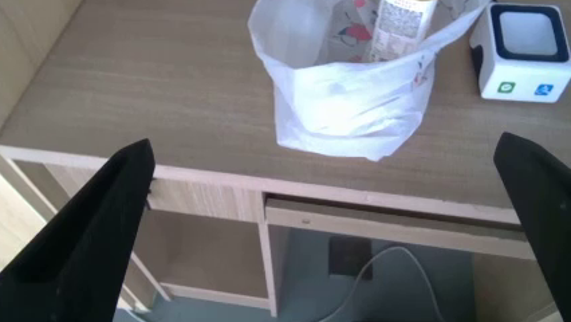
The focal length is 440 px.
Where along the depth axis is the bag at 355,69, counting from the camera? Give it in centimetres.
Answer: approximately 43.5 centimetres
Determine whether the point at 440,283 or the point at 453,196 is closer to the camera.
Answer: the point at 453,196
how much behind the point at 208,184 is the point at 315,286
Give it in centimetres.
Answer: approximately 58.6 centimetres
I want to know how far the point at 410,270 is from the camera. Give it in centimetres.
Answer: approximately 116.0 centimetres
Check: the point at 203,124 nearer than 30 centimetres to camera? (yes/no)
Answer: no
Estimate the real-world distance between the point at 195,279 and the bag at 355,69. Give it in centimetres.
Answer: approximately 74.4 centimetres
